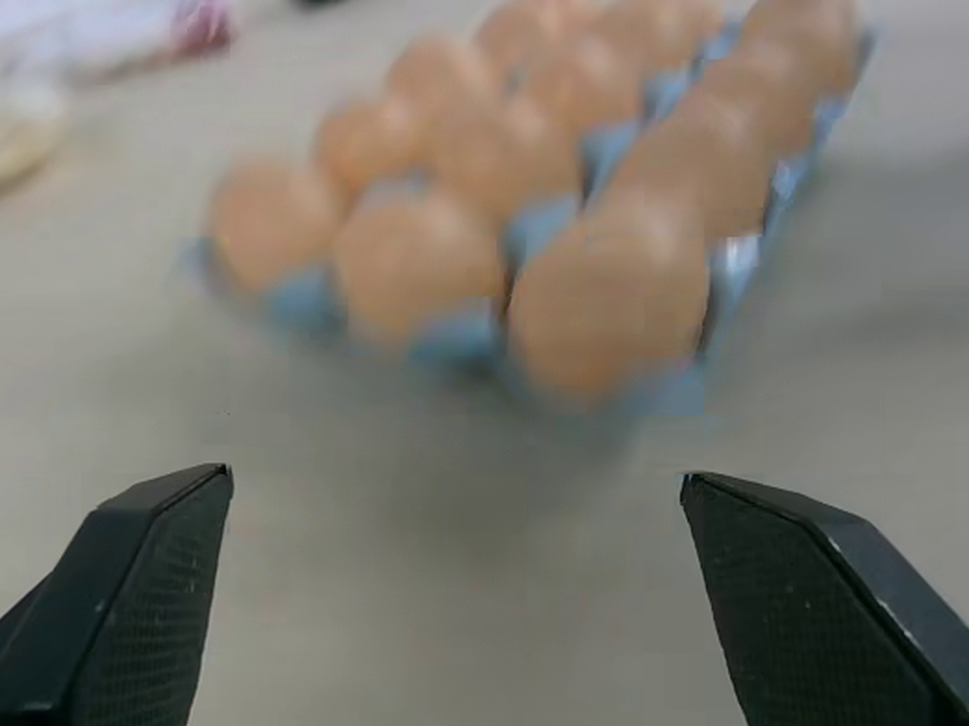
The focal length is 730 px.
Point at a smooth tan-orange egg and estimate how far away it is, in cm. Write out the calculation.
Position in the image: (417, 260)
Edge pixels: (339, 293), (493, 233)
Size in pixels = sqrt((493 - 339)^2 + (293 - 233)^2) = 165 px
Physical size ≈ 3.7 cm
Depth = focal length * physical size / size in pixels = 730 * 3.7 / 165 = 16.4 cm
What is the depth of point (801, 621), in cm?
7.3
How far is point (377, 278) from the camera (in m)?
0.158
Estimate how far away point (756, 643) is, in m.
0.082
